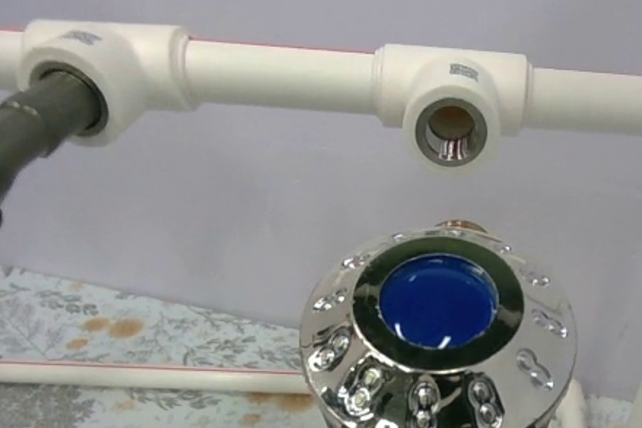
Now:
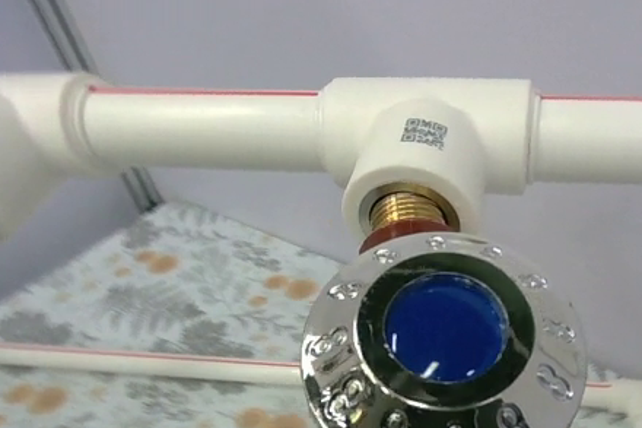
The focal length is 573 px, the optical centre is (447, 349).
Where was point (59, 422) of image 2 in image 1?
out of view
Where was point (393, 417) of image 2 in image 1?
moved
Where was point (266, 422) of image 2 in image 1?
out of view
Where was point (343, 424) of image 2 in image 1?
moved
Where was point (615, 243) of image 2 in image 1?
hidden
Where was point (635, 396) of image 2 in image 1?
hidden
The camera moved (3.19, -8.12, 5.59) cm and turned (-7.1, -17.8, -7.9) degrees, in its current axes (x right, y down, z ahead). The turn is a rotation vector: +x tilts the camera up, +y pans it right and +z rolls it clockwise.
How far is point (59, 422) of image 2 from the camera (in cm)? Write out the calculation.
In image 1: out of view, so can't triangulate
Estimated depth ≈ 59.6 cm
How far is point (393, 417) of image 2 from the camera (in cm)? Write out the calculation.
In image 1: it moved, so can't triangulate
Estimated depth ≈ 7.4 cm
